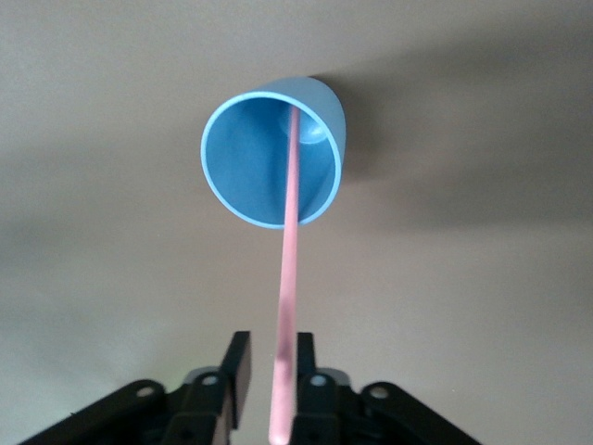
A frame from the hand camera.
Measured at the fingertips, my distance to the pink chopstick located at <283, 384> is 1.0 in.
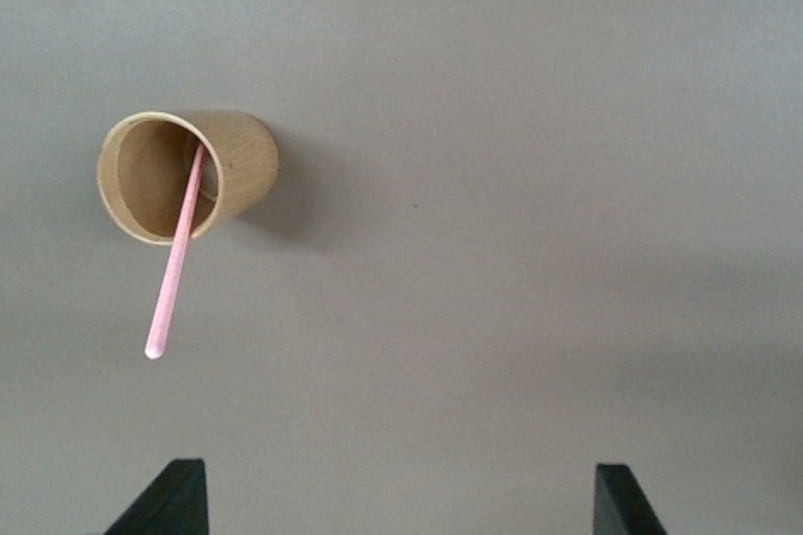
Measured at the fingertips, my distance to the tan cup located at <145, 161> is 14.3 in.
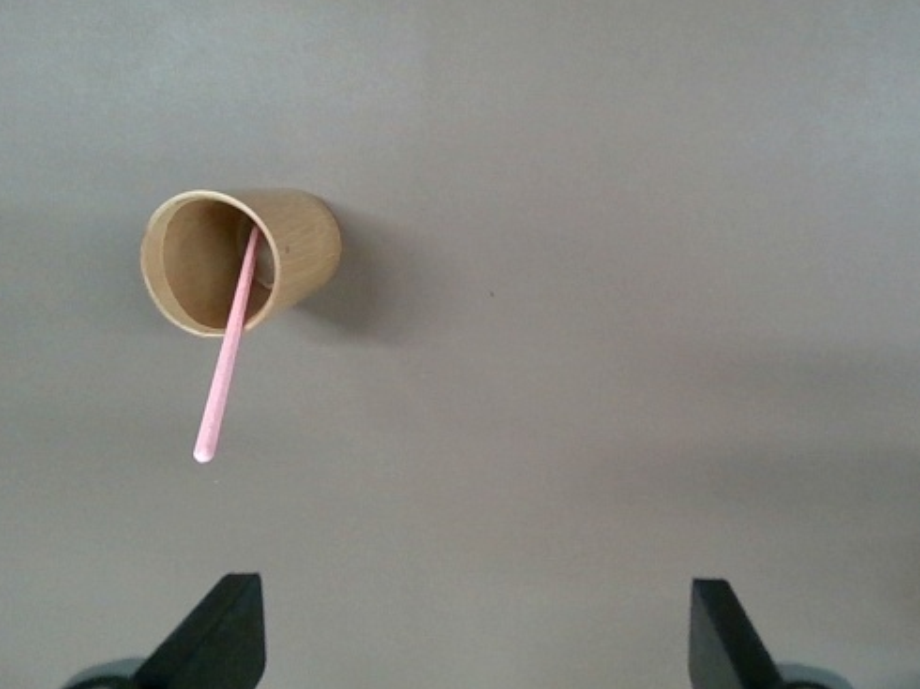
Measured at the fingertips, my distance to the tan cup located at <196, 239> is 14.4 in.
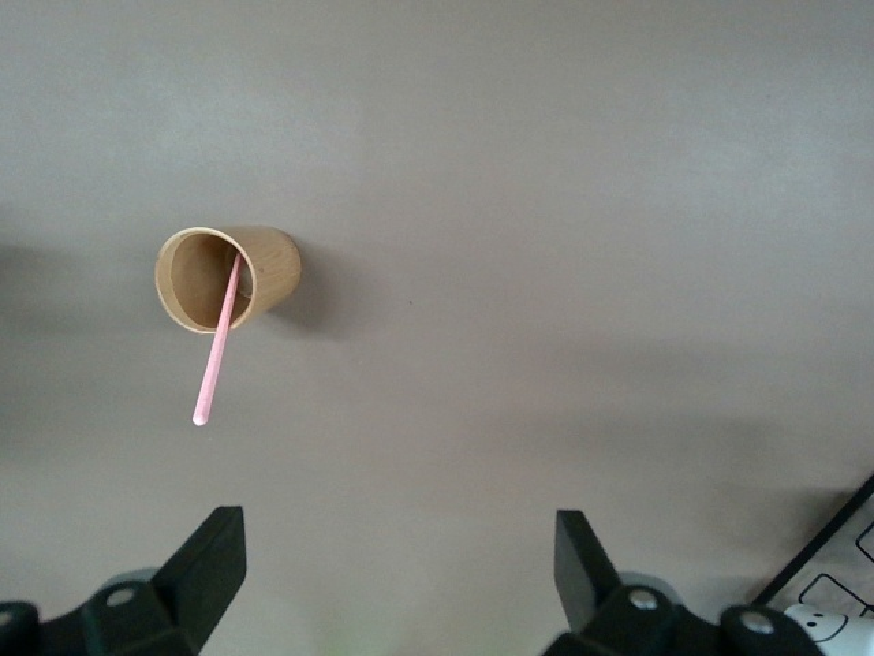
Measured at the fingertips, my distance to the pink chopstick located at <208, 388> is 9.7 in.
